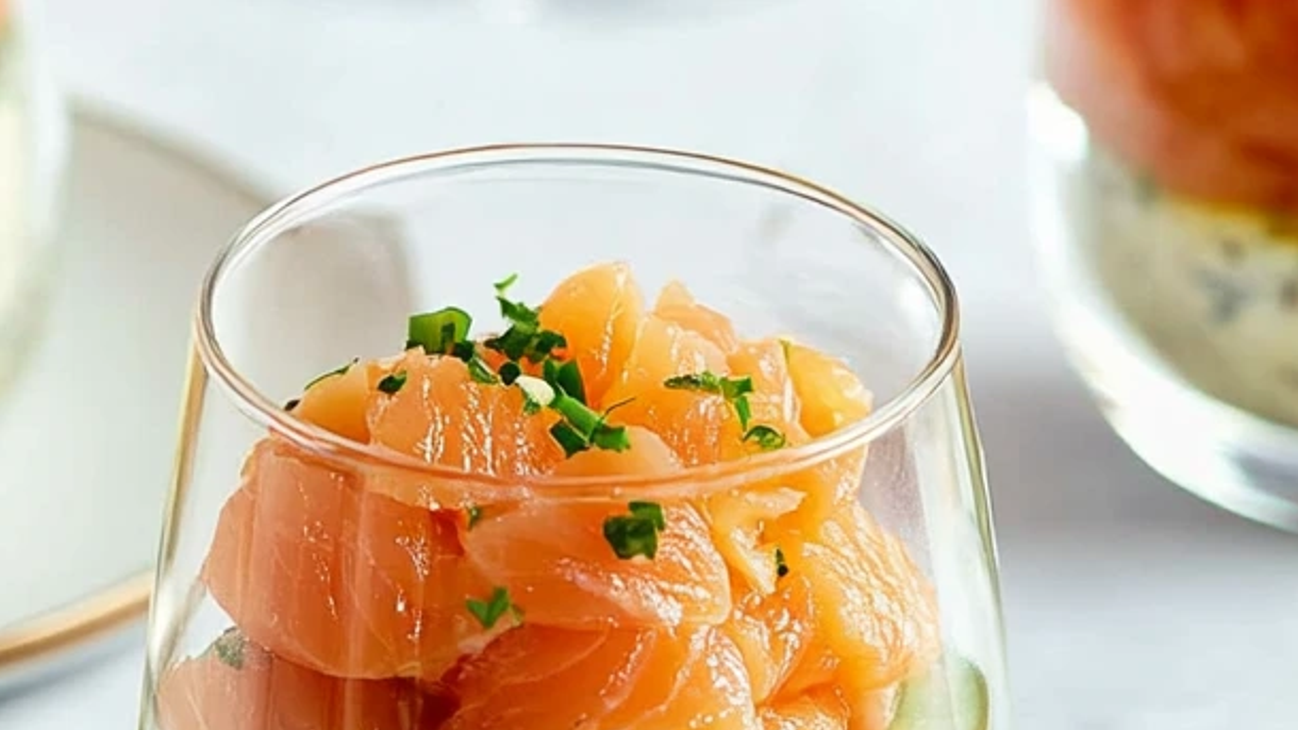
dist the glass rim located at (x=577, y=156) to the stemless glass tumbler located at (x=579, y=707)? Answer in inches.

2.4 inches

Which has the larger depth value, the glass rim located at (x=577, y=156) or the spot at (x=98, y=375)?

The spot at (x=98, y=375)

From where this photo was taken, how far away is the stemless glass tumbler located at (x=579, y=707)? Answer in inches.

15.0 inches

How far from the spot at (x=737, y=484) is the spot at (x=628, y=399)? Answer in inches.

0.8 inches

Checking: how far is the spot at (x=628, y=399) from my camera right now? Answer in inches.

15.7 inches

